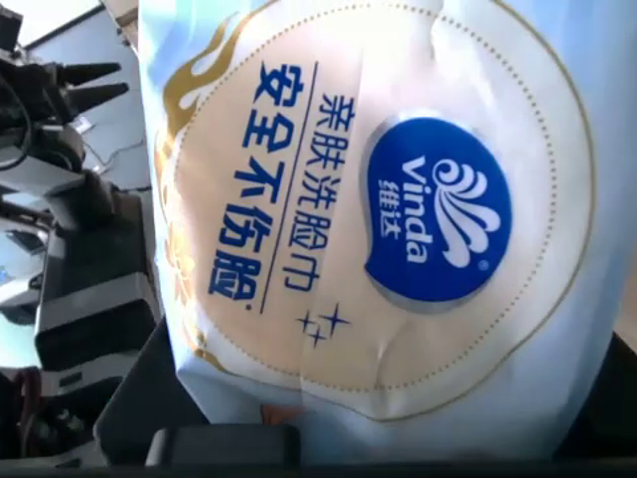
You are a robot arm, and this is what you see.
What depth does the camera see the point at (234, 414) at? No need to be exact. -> 7 cm
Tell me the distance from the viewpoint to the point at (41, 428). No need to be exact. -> 44 cm
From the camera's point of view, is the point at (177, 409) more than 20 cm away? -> no
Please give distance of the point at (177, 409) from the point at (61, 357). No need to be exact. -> 55 cm
